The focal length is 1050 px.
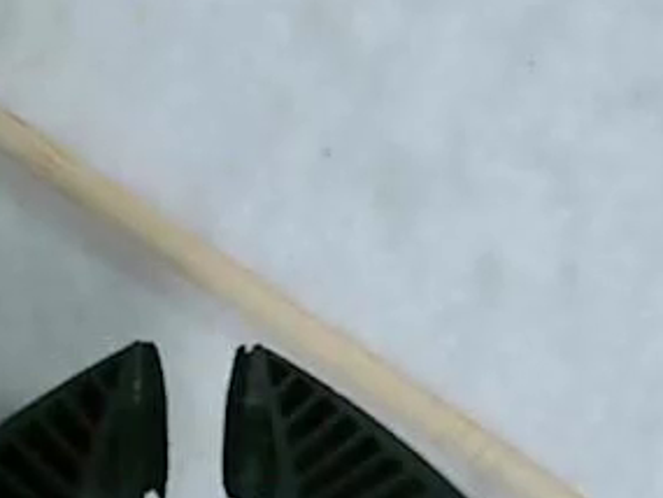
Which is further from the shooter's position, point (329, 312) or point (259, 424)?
point (329, 312)

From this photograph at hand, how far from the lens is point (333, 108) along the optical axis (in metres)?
0.172

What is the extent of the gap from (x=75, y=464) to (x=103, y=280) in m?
0.053

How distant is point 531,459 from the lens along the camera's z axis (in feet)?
0.601

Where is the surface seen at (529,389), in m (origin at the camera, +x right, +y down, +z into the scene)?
(0.034, 0.024, 0.183)

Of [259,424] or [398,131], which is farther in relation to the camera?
[398,131]

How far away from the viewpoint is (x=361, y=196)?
17.3 cm

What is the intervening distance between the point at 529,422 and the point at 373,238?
4.3cm

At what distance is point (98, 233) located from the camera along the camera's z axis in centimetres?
15.9

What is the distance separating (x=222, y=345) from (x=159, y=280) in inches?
0.56

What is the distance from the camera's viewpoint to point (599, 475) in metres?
0.188

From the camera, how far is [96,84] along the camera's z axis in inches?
6.27

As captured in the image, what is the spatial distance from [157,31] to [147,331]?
4.7 centimetres

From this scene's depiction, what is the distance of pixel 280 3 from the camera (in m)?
0.170

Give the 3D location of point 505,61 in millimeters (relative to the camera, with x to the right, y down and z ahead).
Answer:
(30, -32, 184)

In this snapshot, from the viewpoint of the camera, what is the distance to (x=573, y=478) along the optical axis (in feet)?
0.610

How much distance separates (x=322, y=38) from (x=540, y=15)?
0.133 ft

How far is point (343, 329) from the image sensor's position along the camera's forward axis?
17.1 cm

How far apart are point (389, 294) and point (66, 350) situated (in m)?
0.053

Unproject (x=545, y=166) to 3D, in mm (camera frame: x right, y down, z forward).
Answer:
(37, -14, 186)

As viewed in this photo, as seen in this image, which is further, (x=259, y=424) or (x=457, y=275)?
(x=457, y=275)
